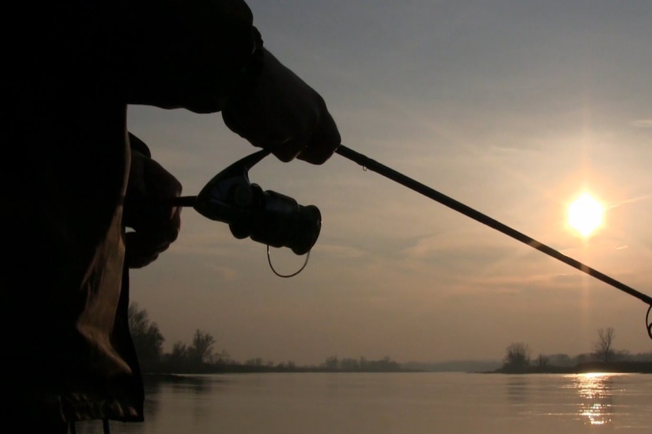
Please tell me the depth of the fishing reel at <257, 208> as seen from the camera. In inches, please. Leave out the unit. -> 45.0
